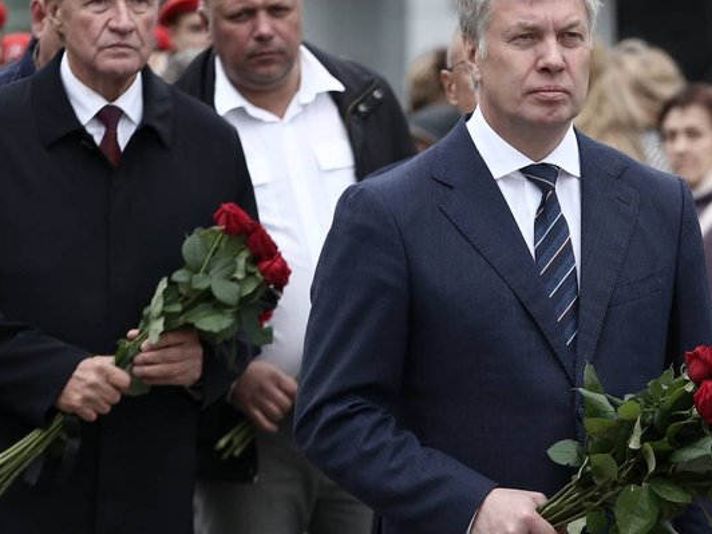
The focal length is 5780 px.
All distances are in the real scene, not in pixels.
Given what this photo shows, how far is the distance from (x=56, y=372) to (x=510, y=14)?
8.38 ft

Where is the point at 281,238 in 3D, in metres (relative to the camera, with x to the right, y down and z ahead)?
(-0.17, -0.07, 13.62)

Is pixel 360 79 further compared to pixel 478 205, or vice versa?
pixel 360 79

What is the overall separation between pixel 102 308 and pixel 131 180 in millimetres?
295

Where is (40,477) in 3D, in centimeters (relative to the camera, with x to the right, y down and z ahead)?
(-65, 43, 1193)

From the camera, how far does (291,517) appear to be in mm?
13804

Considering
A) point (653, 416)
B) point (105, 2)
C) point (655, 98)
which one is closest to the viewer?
point (653, 416)

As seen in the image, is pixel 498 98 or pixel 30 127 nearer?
pixel 498 98

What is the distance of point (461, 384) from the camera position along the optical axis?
30.8 ft

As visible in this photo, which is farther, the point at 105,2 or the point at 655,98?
the point at 655,98

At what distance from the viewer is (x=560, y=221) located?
9.54 meters

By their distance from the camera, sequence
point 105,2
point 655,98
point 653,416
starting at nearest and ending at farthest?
point 653,416 → point 105,2 → point 655,98

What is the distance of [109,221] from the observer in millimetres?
12038

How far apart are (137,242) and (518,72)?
279 cm

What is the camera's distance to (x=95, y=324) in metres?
12.0

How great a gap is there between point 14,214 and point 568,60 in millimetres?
2751

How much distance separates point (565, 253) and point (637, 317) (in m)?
0.16

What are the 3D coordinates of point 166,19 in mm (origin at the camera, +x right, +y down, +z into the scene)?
(-688, -900, 21075)

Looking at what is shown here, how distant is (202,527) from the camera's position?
14232 millimetres

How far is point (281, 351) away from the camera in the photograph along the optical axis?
13401mm

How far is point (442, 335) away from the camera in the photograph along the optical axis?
9.40 m

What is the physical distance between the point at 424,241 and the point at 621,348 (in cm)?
38

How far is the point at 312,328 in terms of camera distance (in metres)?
9.56
